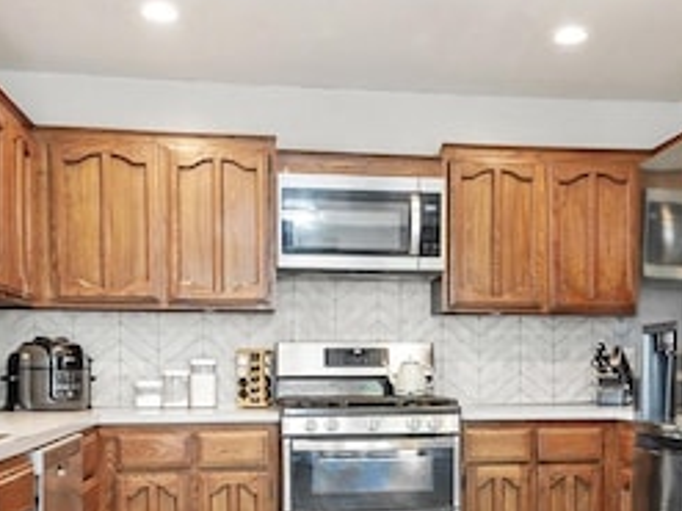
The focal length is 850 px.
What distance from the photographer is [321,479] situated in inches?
143

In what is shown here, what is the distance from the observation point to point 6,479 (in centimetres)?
226

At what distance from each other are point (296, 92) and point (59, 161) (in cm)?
122

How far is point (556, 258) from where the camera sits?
167 inches

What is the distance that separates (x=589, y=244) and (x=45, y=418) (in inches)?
106

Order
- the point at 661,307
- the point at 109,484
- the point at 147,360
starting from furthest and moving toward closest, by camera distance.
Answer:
the point at 147,360 → the point at 109,484 → the point at 661,307

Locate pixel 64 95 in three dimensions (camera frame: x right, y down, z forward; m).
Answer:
(-1.33, -0.75, 4.36)

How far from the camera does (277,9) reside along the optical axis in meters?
3.52

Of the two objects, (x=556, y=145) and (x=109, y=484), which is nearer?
(x=109, y=484)

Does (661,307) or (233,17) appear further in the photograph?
(233,17)

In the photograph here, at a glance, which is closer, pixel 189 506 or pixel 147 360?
pixel 189 506

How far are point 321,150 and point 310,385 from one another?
1193mm

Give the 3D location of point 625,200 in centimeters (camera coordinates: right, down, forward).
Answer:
(145, -27, 433)

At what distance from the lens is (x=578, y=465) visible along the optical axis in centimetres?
388

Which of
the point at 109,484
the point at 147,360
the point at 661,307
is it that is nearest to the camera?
the point at 661,307

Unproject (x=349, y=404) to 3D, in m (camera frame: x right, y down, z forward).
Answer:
(0.04, 0.69, 3.85)

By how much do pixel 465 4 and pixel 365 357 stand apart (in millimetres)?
1774

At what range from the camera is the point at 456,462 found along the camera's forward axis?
12.1ft

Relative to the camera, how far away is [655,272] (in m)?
2.93

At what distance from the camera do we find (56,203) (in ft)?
13.4

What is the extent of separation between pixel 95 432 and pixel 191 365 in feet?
2.66

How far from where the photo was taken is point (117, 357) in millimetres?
4315

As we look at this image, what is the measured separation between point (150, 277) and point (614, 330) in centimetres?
248
